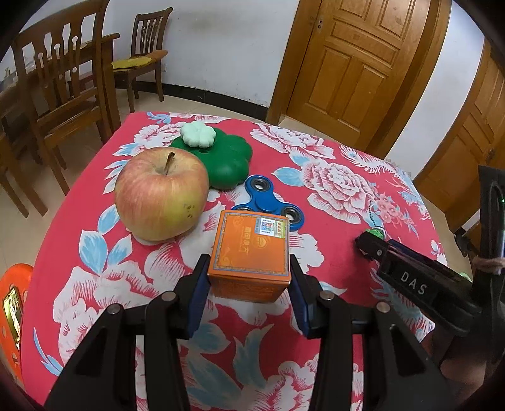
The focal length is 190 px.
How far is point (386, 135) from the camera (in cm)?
109.6
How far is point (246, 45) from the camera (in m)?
1.024
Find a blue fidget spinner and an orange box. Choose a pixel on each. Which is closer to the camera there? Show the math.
Blue fidget spinner: at (258, 186), depth ~ 20.5 cm
Orange box: at (249, 260), depth ~ 9.9 cm
Compare the depths: 9.9 < 20.5
Closer to the camera: orange box
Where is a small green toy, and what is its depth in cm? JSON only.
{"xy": [225, 160], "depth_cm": 18.6}
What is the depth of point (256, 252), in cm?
10.3
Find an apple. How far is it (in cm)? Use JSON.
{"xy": [162, 187], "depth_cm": 10.9}
